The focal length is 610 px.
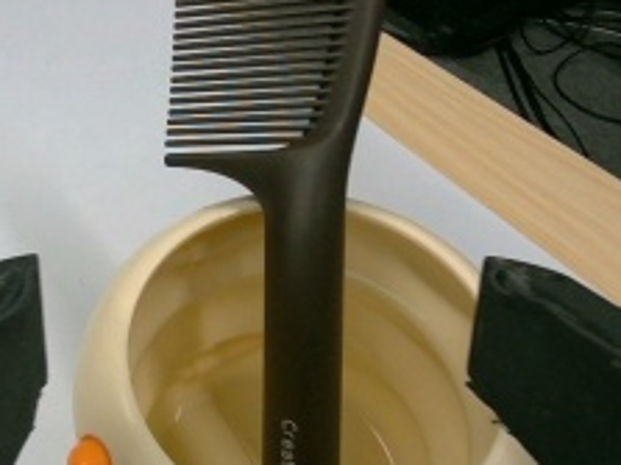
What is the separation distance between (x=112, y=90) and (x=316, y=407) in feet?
0.877

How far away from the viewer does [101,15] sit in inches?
15.16

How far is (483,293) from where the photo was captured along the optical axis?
0.311 feet

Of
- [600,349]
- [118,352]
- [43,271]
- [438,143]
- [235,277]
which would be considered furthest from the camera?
[438,143]

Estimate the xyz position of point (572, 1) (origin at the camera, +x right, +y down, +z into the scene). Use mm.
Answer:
(677, -609, 1754)

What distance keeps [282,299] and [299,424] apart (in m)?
0.025

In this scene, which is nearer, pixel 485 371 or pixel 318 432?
pixel 485 371

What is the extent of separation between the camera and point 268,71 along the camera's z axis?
131 millimetres

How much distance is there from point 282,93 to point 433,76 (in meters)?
0.301

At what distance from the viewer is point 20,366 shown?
0.075 metres

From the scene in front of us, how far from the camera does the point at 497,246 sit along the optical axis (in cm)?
28.9

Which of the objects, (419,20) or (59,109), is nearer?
(59,109)

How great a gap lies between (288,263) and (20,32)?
0.328m

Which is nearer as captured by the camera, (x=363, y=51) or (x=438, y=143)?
(x=363, y=51)

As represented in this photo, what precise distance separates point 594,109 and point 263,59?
151.7cm

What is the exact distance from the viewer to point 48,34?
0.365 meters

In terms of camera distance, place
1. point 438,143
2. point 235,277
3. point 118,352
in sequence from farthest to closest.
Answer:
point 438,143, point 235,277, point 118,352

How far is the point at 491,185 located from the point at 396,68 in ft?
0.362

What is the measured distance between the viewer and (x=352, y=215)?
15.6cm

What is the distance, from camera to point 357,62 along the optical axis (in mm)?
125

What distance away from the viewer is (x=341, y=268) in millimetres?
129

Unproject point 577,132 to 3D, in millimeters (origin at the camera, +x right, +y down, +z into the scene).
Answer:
(567, -215, 1428)

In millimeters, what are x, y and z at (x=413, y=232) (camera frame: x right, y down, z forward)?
(24, 0, 153)
